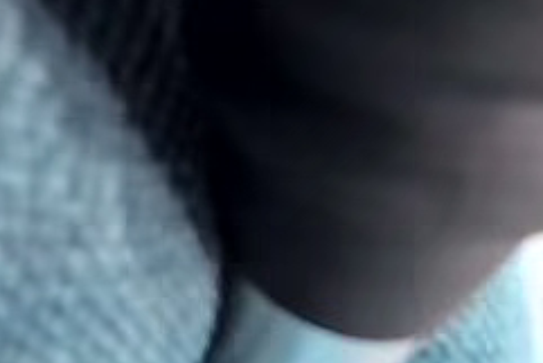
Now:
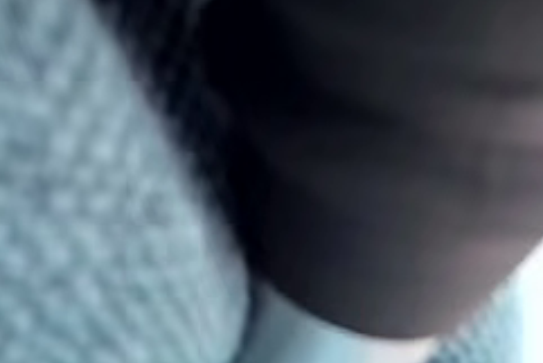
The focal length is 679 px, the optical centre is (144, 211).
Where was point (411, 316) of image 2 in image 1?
on the gripper
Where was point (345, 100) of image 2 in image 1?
on the gripper
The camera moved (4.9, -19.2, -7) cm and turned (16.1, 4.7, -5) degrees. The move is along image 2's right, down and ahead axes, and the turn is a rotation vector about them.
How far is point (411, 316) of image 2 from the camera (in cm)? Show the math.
Same point in image 1: it moves with the camera, so can't triangulate
Estimated depth ≈ 6.4 cm
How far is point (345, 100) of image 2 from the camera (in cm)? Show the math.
Same point in image 1: it moves with the camera, so can't triangulate
Estimated depth ≈ 5.4 cm
